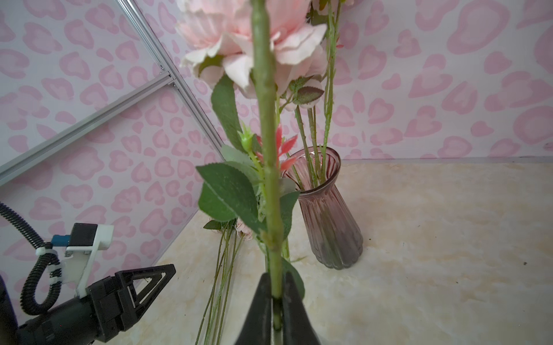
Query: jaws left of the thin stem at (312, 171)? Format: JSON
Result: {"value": true}
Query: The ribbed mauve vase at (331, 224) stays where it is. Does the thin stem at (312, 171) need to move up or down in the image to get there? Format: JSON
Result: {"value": "down"}
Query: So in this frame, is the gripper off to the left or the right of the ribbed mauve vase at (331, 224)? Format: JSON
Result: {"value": "left"}
